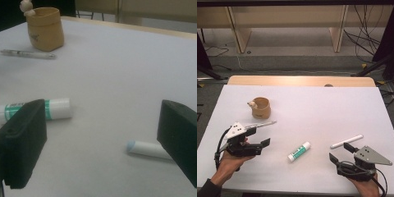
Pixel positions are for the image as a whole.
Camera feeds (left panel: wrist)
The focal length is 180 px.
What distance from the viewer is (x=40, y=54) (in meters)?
0.375

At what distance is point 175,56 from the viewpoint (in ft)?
1.169

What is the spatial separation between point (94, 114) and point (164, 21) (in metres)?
1.722

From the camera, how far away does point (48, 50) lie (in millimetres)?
399

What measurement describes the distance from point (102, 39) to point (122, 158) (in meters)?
0.330

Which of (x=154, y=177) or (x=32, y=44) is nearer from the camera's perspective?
(x=154, y=177)

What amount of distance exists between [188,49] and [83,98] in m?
0.256

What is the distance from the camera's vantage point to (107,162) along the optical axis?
0.184m

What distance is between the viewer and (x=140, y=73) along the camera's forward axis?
1.036 ft

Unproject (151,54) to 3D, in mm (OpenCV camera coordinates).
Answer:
(106, -89, 369)

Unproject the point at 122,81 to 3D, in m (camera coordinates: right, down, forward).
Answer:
(0.039, -0.028, 0.297)

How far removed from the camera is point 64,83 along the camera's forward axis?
300mm

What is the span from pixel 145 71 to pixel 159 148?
0.169 metres

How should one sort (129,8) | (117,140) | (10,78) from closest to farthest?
(117,140) < (10,78) < (129,8)

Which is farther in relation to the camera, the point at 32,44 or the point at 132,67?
the point at 32,44

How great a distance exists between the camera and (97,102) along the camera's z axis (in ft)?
0.843

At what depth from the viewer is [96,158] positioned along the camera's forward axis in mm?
188
